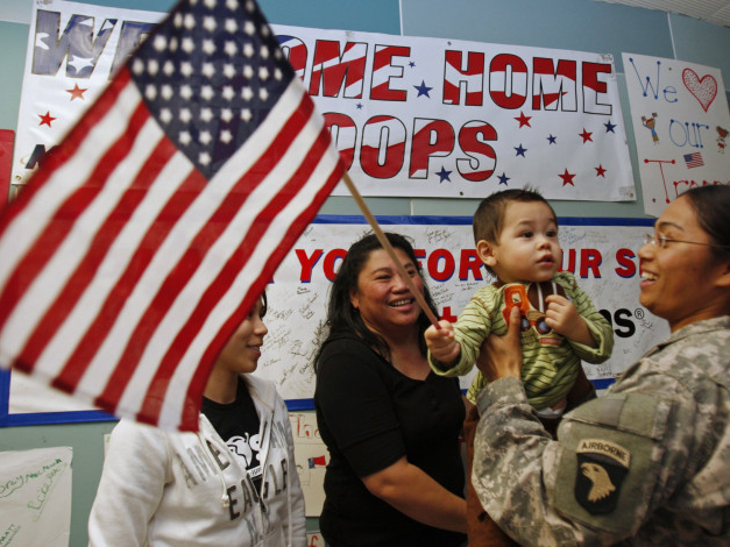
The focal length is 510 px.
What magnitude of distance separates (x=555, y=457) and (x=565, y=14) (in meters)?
2.77

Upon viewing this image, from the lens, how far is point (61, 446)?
2.11 m

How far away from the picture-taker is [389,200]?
2485 mm

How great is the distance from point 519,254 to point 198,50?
3.18 ft

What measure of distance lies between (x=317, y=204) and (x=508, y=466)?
641 mm

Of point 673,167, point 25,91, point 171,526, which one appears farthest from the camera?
point 673,167

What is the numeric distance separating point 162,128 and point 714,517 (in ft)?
3.71

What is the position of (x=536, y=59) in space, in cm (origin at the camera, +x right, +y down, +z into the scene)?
(93, -116, 273)

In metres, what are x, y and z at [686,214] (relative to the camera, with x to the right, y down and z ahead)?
(0.68, -0.12, 1.04)

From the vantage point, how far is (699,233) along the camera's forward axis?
1011mm

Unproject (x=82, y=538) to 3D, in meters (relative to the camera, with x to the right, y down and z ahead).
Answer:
(-1.13, 1.06, 2.10)

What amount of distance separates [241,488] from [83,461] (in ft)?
3.76

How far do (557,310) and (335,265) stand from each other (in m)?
1.27

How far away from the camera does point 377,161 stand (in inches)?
97.8

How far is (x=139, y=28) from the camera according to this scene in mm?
2383

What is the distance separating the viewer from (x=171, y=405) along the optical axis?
0.84m

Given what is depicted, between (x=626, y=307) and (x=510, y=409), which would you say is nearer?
(x=510, y=409)

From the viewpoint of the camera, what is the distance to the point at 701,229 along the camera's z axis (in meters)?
1.01

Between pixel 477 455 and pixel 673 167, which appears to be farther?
pixel 673 167

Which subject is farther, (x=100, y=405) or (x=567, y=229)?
(x=567, y=229)

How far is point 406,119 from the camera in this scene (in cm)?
255

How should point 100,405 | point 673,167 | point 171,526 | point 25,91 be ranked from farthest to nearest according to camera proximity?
point 673,167 → point 25,91 → point 171,526 → point 100,405

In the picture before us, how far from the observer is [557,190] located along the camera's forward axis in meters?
2.64
